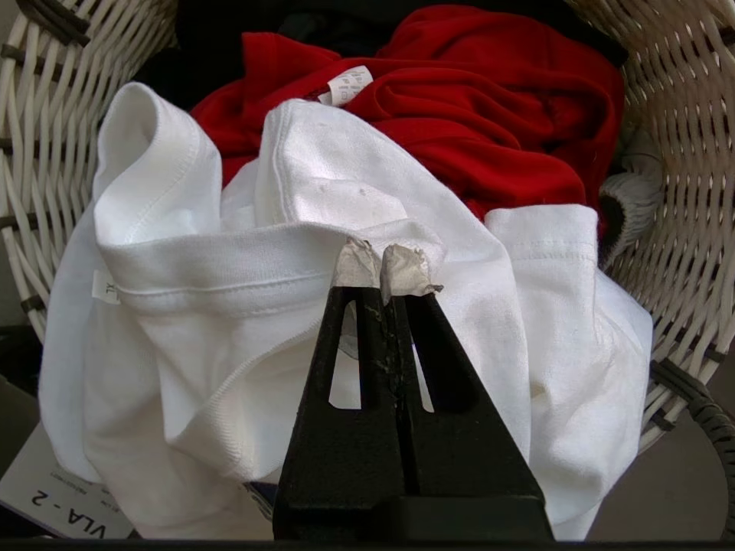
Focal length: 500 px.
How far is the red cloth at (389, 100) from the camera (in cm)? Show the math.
Actual size: about 19.0 cm
Edge pixels: (243, 79), (617, 133)
Size in the image = sqrt((617 - 243)^2 + (133 - 79)^2) = 378 px
Distance = focal length * actual size / size in the image = 500 * 19.0 / 378 = 25.1 cm
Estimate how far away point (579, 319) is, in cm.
19.5
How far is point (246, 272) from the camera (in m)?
0.162
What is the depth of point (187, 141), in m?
0.192
